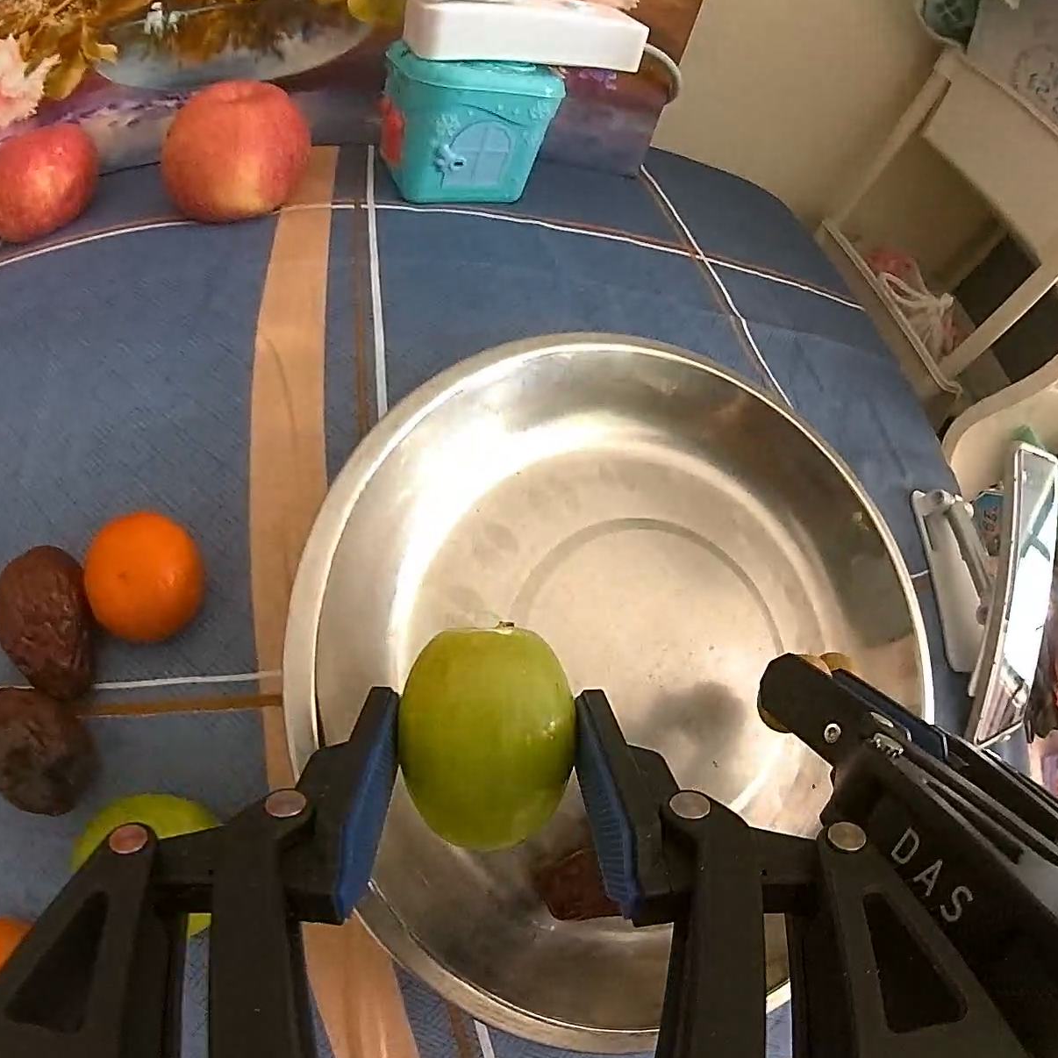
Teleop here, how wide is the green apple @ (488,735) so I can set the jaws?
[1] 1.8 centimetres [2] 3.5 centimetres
[2] 3.5 centimetres
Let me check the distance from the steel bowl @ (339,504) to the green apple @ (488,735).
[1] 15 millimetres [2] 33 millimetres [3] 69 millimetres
[3] 69 millimetres
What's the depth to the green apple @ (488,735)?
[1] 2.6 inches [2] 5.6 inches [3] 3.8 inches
[3] 3.8 inches
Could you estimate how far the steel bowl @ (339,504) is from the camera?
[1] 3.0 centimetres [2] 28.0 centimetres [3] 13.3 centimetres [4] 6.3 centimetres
[3] 13.3 centimetres
